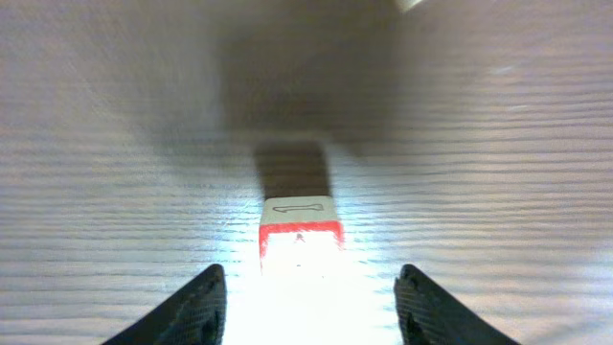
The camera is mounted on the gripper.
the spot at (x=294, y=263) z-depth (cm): 11.1
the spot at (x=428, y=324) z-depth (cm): 6.6
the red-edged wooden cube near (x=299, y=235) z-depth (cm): 10.9
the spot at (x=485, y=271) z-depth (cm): 15.3
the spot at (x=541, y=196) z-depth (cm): 14.6
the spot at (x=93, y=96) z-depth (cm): 12.3
